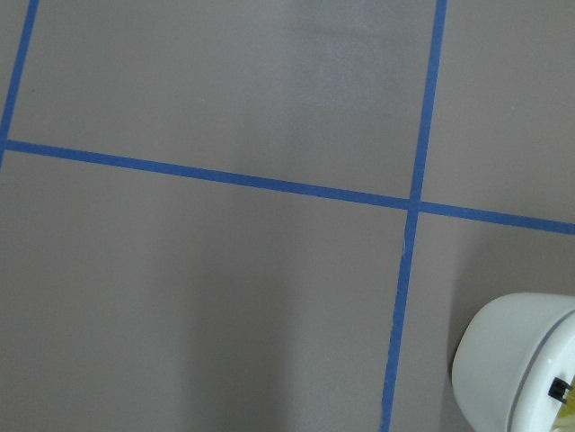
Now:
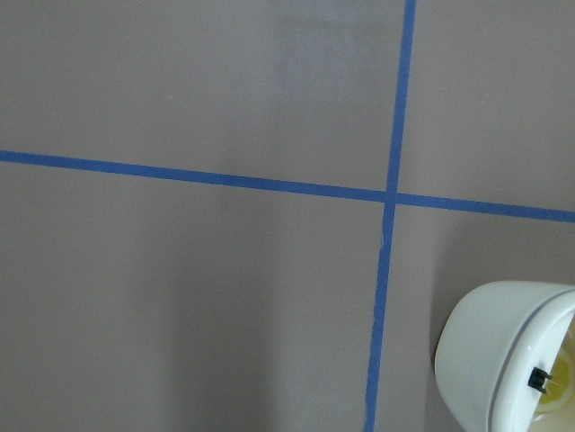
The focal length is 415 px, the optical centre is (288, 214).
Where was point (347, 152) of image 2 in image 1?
[372, 159]
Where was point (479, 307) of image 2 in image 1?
[499, 317]
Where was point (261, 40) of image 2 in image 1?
[292, 47]
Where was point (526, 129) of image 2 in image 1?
[552, 142]
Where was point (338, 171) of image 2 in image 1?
[362, 177]
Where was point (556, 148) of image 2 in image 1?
out of view
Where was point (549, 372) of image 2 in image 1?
[570, 383]
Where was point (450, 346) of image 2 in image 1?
[468, 355]
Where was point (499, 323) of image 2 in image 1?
[519, 334]
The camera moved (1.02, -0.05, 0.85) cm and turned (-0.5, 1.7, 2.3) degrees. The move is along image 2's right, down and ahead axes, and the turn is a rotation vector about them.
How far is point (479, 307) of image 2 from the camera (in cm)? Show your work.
Same point in image 1: (499, 317)
Lens distortion: small
Corrected for the turn = (499, 317) rotated by (0.5, -1.7, -2.3) degrees = (487, 304)
Disparity in x = 487 − 479 = 8 px, too small to triangulate
Estimated depth ≈ 31.6 cm
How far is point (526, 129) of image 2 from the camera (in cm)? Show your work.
Same point in image 1: (552, 142)
Lens distortion: small
Corrected for the turn = (552, 142) rotated by (0.5, -1.7, -2.3) degrees = (532, 129)
Disparity in x = 532 − 526 = 6 px, too small to triangulate
Estimated depth ≈ 37.9 cm
